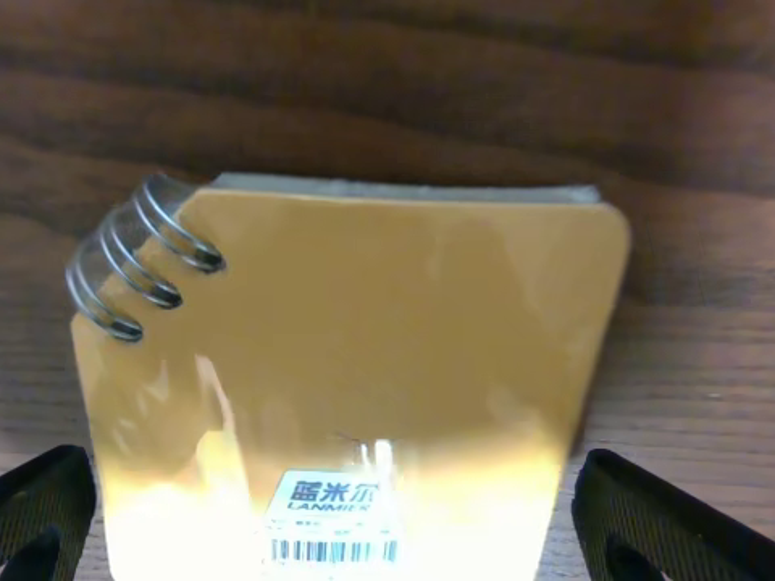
Operator: If you subtract the horizontal image position of the silver coil at x=141, y=220 from that of the white label at x=331, y=517, measured from the left edge, is the result positive? Format: JSON
Robot: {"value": "yes"}
Operator: If a printed copy of the photo were rotated by 180 degrees once, where would the silver coil at x=141, y=220 be, right or left? Format: JSON
Robot: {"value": "right"}
Operator: If the image is revealed gradually from the bottom up, which of the silver coil at x=141, y=220 or the white label at x=331, y=517 appears first? Format: JSON
Robot: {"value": "the white label"}
